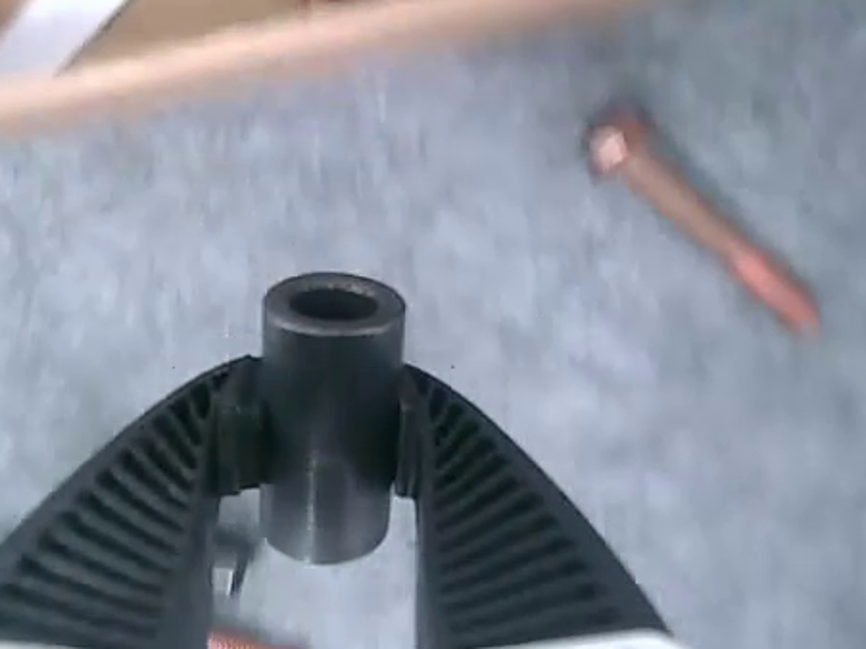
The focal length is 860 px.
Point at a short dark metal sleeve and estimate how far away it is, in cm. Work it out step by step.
Location: (335, 327)
Endpoints: (318, 563), (336, 276)
Apparent size = sqrt((336 - 318)^2 + (563 - 276)^2) = 288 px
True size: about 4.2 cm
Distance from the camera = focal length * true size / apparent size = 860 * 4.2 / 288 = 12.5 cm
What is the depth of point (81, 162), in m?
0.237
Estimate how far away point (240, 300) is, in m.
0.238
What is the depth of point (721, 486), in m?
0.232
